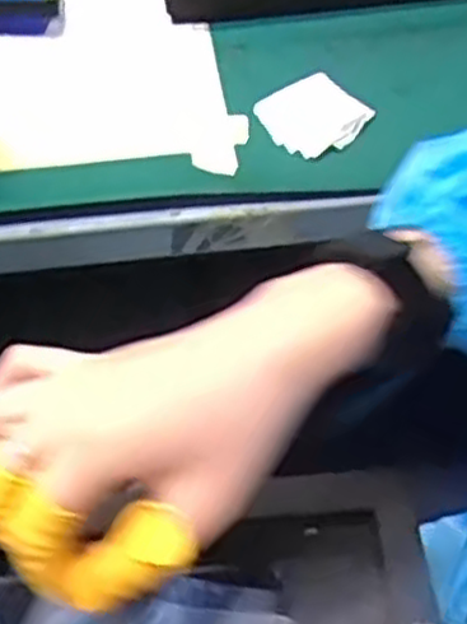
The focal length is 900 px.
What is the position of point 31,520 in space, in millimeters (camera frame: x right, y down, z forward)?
(-65, 67, 291)

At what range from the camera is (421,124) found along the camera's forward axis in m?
0.637

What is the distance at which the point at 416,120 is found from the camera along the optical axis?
0.635 m

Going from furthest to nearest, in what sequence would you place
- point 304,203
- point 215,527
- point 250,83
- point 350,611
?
point 250,83, point 304,203, point 350,611, point 215,527

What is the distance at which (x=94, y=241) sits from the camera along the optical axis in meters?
0.537

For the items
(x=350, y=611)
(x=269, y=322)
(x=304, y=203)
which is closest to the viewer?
(x=269, y=322)

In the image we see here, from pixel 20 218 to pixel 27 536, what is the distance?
271 mm

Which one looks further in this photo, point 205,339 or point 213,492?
point 205,339

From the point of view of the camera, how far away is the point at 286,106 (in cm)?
56.4

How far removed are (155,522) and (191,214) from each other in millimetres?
261

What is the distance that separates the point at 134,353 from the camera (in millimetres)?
336

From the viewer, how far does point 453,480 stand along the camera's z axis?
3.983 ft

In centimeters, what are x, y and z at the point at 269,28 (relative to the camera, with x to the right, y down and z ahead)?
(2.5, -19.7, 61.8)

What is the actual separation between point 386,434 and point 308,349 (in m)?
0.910

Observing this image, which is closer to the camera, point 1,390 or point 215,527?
point 215,527

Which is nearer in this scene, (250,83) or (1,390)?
(1,390)

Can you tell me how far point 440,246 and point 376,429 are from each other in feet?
2.920

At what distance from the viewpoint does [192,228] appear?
53.8cm

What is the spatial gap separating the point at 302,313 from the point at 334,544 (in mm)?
163

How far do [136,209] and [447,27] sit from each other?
0.885ft

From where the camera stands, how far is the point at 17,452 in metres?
0.299

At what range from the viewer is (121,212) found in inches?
20.63

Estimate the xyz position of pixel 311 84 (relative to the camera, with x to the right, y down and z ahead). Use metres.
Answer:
(0.050, -0.146, 0.572)
